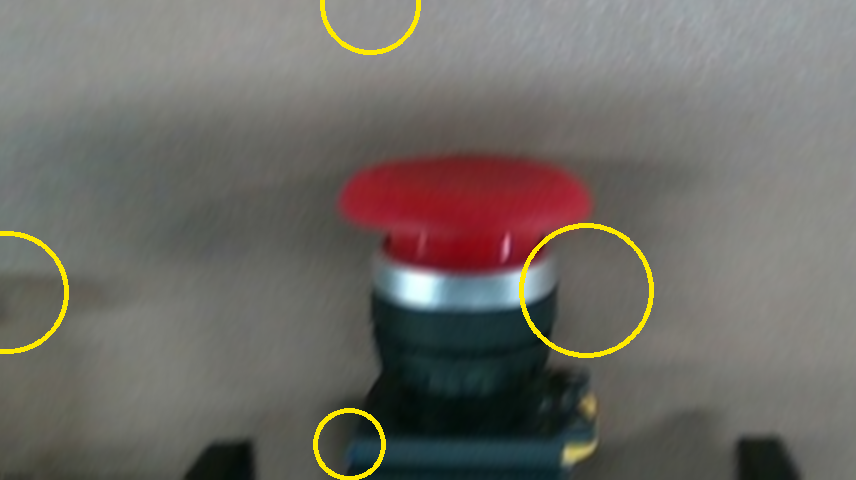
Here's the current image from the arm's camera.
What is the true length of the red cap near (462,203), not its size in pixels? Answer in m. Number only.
0.039
